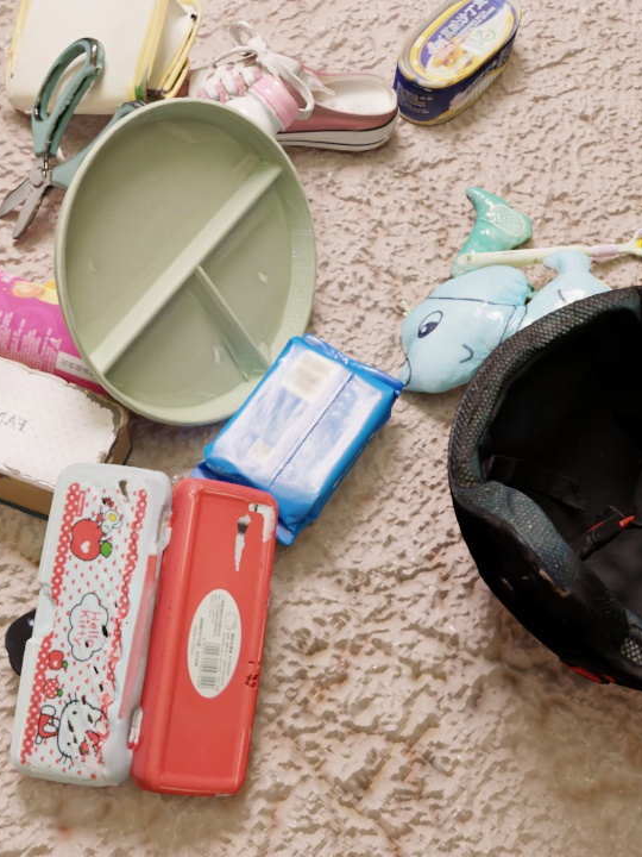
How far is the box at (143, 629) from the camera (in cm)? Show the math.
Endpoints: (158, 471), (114, 785)
Real size ≈ 20.3 cm
Size in pixels = √((158 - 114)² + (785 - 471)²) = 317 px
Focal length ≈ 1090 px
Depth = focal length × real size / size in pixels = 1090 × 20.3 / 317 = 69.8 cm
